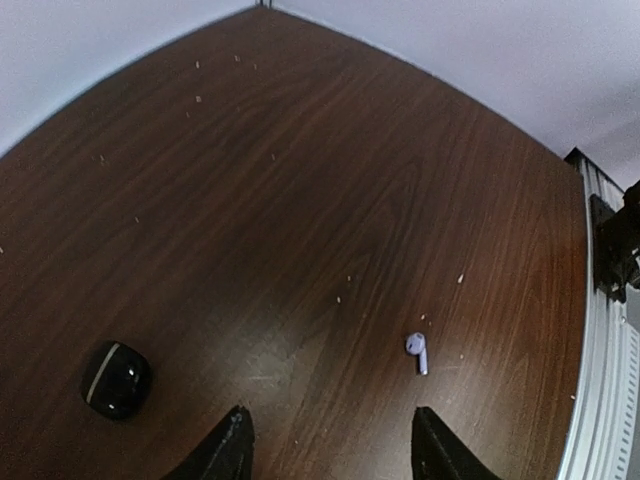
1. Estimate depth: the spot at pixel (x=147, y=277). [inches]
Approx. 9.7in.
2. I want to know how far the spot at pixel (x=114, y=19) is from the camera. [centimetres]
Approx. 33.3cm.
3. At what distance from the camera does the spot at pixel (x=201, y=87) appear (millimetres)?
Approx. 374mm.
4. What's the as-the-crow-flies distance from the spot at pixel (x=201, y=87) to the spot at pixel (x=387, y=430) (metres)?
Approx. 0.426m.
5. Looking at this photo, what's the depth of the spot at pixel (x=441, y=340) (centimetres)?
Approx. 27.2cm.
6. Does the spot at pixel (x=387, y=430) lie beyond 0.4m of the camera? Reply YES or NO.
NO.
